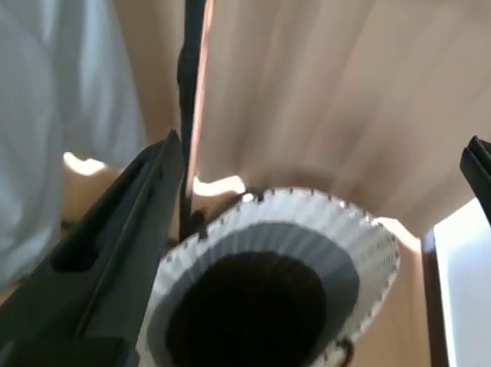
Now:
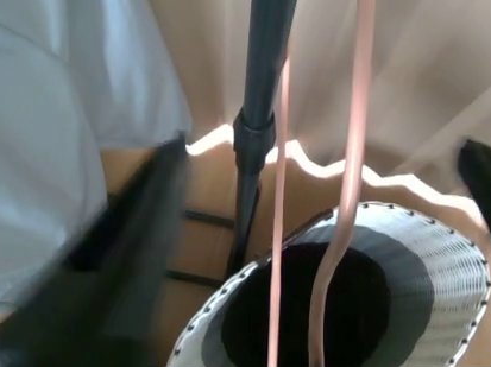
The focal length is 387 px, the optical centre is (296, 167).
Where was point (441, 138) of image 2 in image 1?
[356, 154]
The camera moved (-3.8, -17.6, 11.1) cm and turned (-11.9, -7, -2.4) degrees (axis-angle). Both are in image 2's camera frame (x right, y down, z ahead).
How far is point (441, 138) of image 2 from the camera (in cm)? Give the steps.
In image 1: (356, 154)
Lens distortion: small
With the camera's turn undone = (356, 154) rotated by (11.9, 7, 2.4) degrees = (411, 74)
Shift in y = 74 - 138 = -64 px
Pixels from centre = 74 - 167 = -93 px
Depth = (focal length * move down - pixels from centre * move ahead) / shift = (387 * (-17.6) - (-93) * 11.1) / (-64) = (-6811.2 - (-1032.3)) / (-64) = -5778.9 / (-64) = 90.3 cm
